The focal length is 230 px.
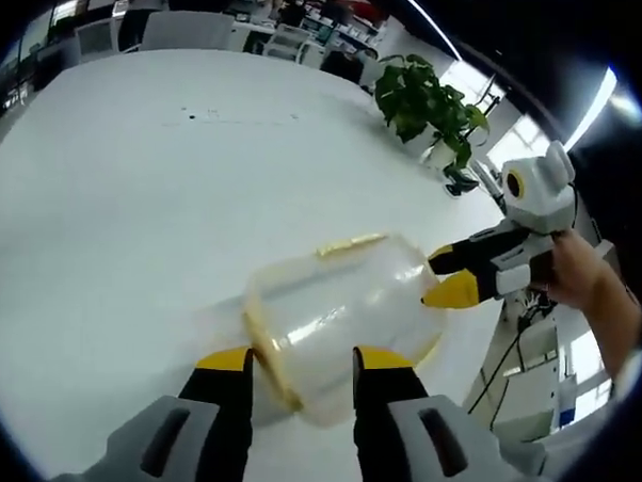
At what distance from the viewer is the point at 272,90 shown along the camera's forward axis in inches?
18.10

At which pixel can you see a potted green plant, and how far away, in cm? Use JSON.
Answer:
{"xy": [424, 97], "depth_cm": 44.7}

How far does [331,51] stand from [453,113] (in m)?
1.729

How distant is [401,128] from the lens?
0.560m

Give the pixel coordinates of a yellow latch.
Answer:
(263, 353)

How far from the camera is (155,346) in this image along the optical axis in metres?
0.124

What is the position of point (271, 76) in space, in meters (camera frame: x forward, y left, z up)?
(0.528, 0.142, 0.488)

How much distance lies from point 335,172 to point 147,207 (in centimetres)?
27.7

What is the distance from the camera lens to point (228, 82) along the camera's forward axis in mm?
400

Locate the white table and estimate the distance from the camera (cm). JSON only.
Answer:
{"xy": [138, 177], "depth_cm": 18.6}

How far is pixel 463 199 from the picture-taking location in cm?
67.6

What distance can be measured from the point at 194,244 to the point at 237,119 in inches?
9.76

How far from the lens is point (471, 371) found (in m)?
0.265

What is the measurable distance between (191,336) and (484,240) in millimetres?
290

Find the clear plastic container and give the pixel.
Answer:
(341, 310)

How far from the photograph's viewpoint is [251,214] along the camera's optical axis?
23.5 cm

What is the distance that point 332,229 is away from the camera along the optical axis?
0.279 m

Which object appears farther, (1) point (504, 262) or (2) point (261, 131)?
(2) point (261, 131)

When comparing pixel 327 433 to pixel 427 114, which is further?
pixel 427 114

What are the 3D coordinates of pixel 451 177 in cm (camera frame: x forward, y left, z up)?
(70.5, -47.9, 23.2)

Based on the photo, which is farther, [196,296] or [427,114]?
[427,114]
